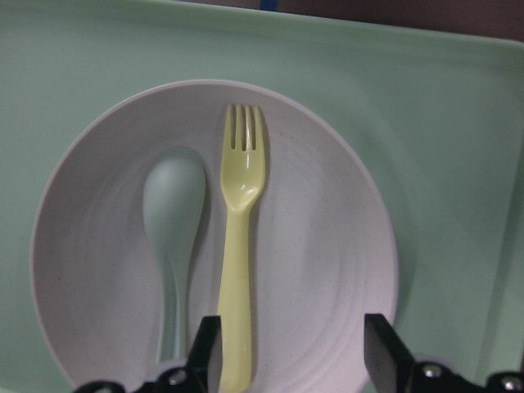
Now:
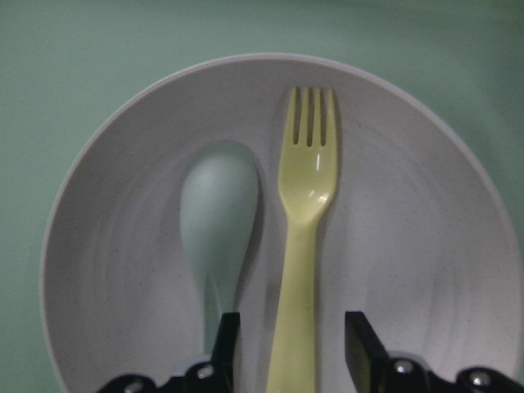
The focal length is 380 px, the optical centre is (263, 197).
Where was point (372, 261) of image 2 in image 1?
[294, 239]
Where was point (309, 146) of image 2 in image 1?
[243, 150]
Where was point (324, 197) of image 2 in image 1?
[254, 190]
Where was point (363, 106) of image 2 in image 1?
[281, 119]
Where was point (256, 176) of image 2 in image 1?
[203, 174]
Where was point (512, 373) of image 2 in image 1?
[390, 318]
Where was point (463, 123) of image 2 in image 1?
[361, 131]
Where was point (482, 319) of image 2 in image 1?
[372, 279]
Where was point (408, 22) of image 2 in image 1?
[319, 54]
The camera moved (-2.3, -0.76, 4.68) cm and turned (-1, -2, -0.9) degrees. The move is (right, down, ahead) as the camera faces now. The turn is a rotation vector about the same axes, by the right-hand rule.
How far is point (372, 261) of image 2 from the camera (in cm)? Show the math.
Match in image 1: (294, 239)
Lens distortion: small
Corrected for the turn = (294, 239) rotated by (1, 2, 0.9) degrees = (307, 233)
Shift in x = 307 - 372 = -65 px
Pixels from centre = 307 - 263 = 44 px
Depth = (focal length × move right - pixels from centre × move ahead) / shift = (380 × (-2.3) - 44 × 4.68) / (-65) = (-874 - 205.92) / (-65) = -1079.92 / (-65) = 16.6 cm
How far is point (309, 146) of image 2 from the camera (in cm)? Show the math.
Match in image 1: (243, 150)
Lens distortion: small
Corrected for the turn = (243, 150) rotated by (1, 2, 0.9) degrees = (257, 143)
Shift in x = 257 - 309 = -52 px
Pixels from centre = 257 - 263 = -6 px
Depth = (focal length × move right - pixels from centre × move ahead) / shift = (380 × (-2.3) - (-6) × 4.68) / (-52) = (-874 - (-28.08)) / (-52) = -845.92 / (-52) = 16.3 cm
